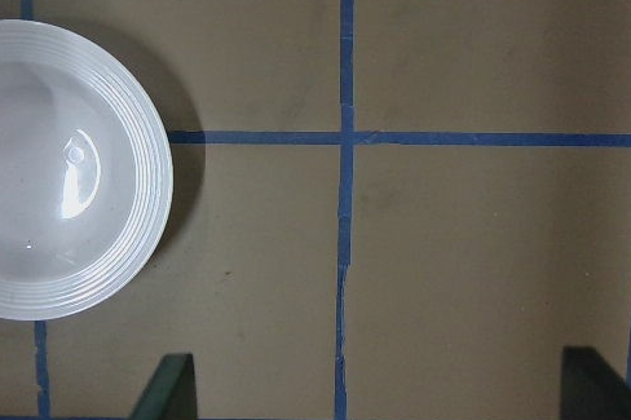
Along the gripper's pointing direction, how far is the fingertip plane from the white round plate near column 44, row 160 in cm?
30.6 centimeters.
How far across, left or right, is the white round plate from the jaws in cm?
Left 23.4 centimeters.
